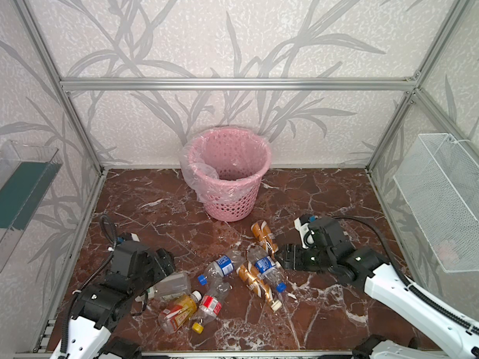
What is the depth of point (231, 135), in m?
1.016
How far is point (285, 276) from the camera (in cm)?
92.6
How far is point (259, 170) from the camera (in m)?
0.880
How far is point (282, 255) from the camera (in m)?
0.772
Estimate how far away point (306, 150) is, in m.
1.237
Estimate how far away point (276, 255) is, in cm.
79.2
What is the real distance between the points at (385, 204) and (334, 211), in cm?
25.3
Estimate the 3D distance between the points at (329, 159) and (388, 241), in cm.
42.7
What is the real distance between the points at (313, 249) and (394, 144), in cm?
71.5
